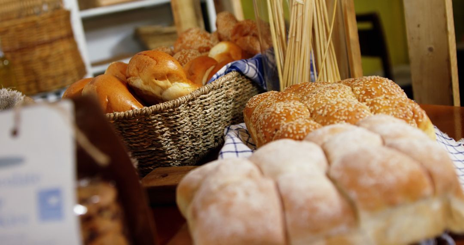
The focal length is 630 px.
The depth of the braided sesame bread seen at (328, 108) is 0.974 meters.
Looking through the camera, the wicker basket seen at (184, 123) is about 1.114 meters away.
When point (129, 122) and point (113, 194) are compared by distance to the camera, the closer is point (113, 194).
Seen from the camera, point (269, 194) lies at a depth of 0.762 meters.
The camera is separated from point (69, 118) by 0.711 meters.
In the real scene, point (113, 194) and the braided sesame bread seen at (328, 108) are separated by 0.395 meters, point to point.
